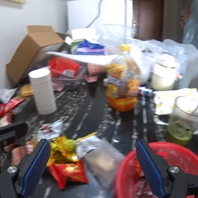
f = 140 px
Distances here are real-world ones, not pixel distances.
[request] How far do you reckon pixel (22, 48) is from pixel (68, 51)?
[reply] 0.281 m
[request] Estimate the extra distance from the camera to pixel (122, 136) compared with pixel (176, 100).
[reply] 0.056 m
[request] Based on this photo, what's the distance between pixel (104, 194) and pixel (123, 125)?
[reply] 0.206 m
